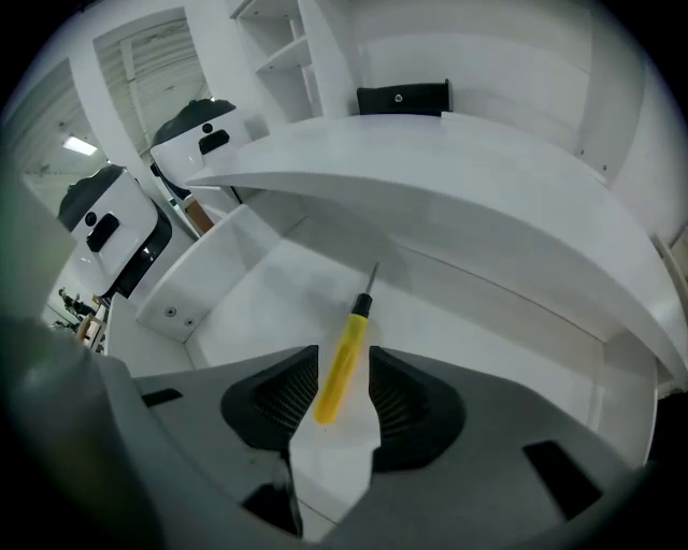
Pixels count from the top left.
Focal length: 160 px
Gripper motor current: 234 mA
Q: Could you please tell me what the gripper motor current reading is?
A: 234 mA
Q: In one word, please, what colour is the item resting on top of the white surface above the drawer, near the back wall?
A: Black
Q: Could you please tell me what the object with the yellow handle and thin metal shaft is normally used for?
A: It is normally used for turning screws to tighten or loosen them.
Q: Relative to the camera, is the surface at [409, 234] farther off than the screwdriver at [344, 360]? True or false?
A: True.
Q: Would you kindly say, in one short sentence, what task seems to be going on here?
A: The gripper seems to be picking up or putting down a screwdriver in a white drawer.
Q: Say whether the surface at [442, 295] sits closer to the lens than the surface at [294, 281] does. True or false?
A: True.
